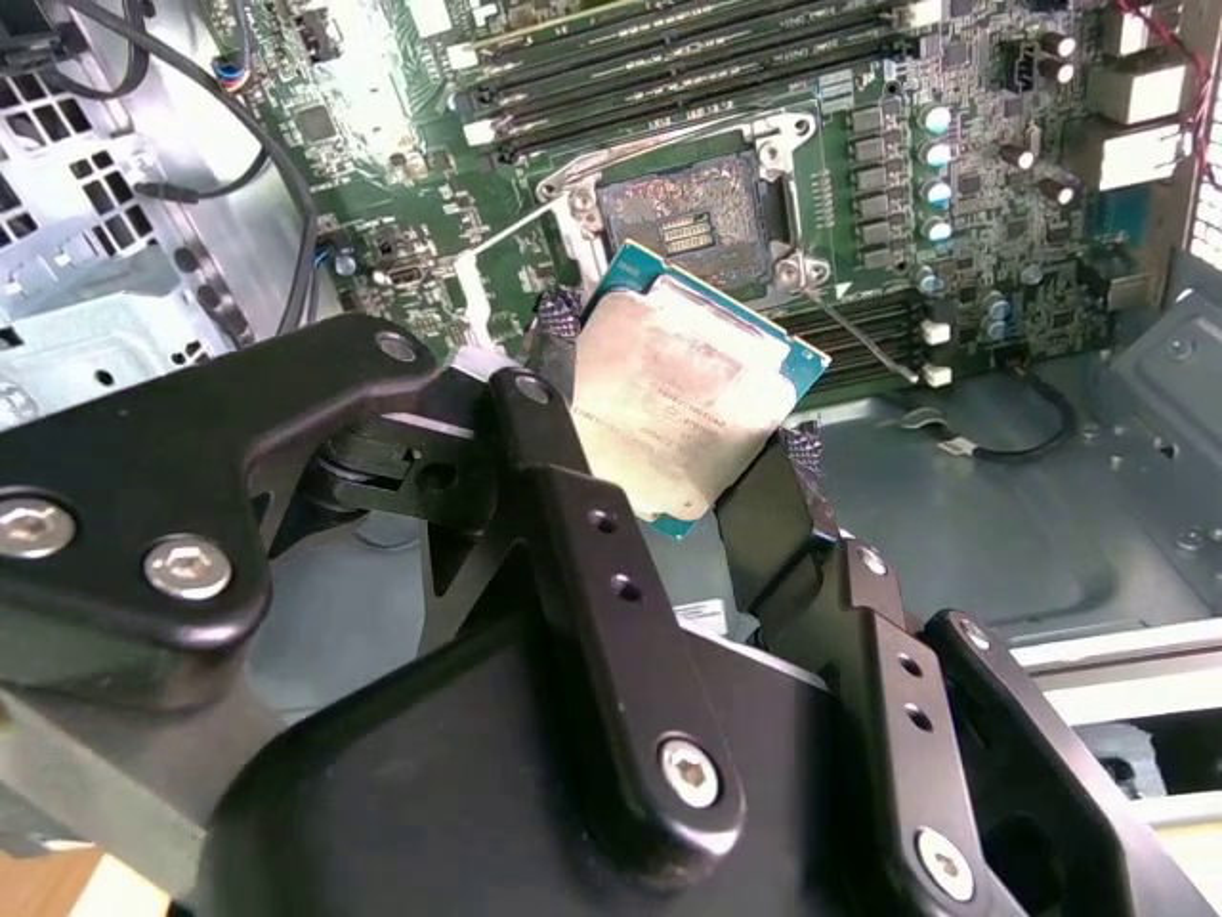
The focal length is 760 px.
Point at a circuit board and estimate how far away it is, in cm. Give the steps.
Pixel: (816, 153)
Opposite edges: (317, 198), (1144, 198)
Apparent size = 1144 − 317 = 827 px
Physical size ≈ 30.2 cm
Distance from the camera = focal length × physical size / apparent size = 760 × 30.2 / 827 = 27.8 cm
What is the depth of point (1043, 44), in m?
0.25
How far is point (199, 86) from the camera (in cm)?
27.7
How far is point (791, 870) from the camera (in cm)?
6.7
